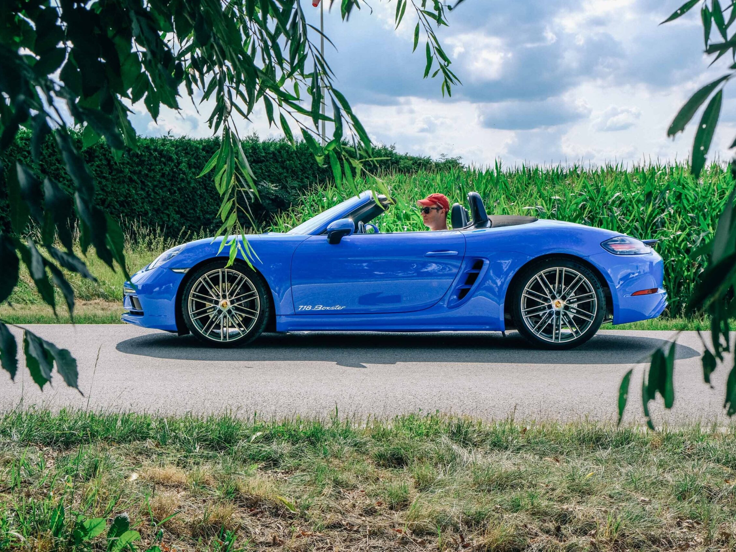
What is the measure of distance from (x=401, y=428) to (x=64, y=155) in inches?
114

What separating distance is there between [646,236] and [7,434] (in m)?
9.75

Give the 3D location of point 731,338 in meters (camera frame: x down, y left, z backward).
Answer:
(0.63, -3.67, -7.27)

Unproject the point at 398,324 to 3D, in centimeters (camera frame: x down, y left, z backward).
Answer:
(45, -28, -667)

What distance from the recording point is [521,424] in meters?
4.01

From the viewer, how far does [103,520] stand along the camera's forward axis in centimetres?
239

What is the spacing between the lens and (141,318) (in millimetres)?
6908

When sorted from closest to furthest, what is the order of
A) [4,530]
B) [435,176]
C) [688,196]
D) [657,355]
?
[657,355], [4,530], [688,196], [435,176]

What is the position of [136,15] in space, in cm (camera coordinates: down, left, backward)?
(-62, 55, -172)

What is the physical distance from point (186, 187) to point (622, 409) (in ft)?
60.4

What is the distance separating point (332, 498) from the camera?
9.32 feet

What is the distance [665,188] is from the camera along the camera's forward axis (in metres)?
11.2

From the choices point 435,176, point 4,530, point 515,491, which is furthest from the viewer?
point 435,176

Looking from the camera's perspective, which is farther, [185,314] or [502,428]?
[185,314]

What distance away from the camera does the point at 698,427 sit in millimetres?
3911

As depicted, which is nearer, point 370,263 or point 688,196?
point 370,263

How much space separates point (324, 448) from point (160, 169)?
1602 centimetres

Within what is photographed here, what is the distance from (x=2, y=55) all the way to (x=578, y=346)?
21.7 ft

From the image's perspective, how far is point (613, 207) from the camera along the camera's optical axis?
1141 centimetres

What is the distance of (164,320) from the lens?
6.86m

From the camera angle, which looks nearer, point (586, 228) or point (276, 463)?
point (276, 463)

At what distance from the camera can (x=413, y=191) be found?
14.5 metres

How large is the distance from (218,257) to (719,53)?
19.9 feet
